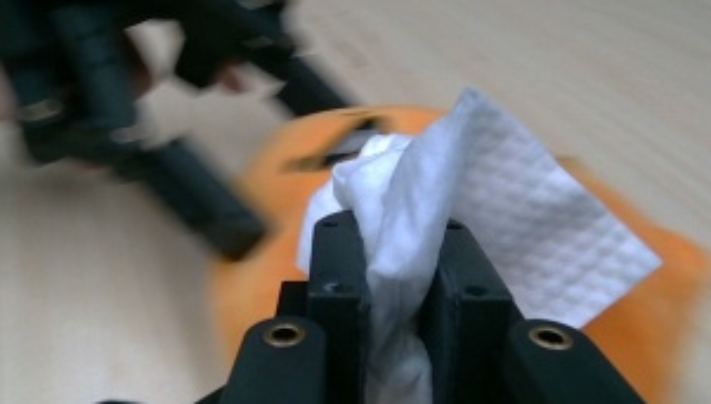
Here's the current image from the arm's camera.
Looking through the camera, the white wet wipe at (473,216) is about 0.11m away.
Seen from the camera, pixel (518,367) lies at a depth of 0.06m.
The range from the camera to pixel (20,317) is 0.20m.
